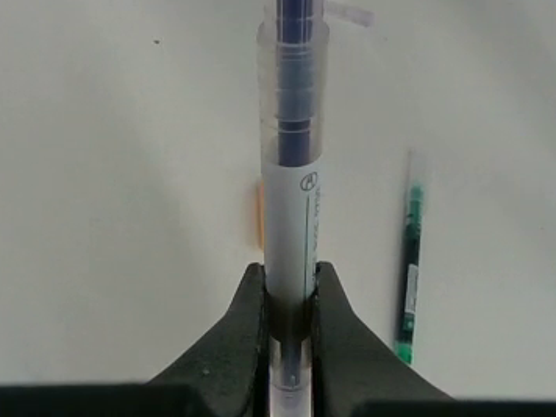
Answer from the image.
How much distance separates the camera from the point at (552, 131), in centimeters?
I'd say 47.0cm.
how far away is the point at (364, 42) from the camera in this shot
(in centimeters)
Approximately 42.8cm.
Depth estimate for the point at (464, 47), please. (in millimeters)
468mm, roughly.
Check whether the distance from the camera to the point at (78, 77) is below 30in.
yes
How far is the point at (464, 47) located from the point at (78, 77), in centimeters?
It's about 29.1cm.
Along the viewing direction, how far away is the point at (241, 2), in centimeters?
Looks like 39.9cm.
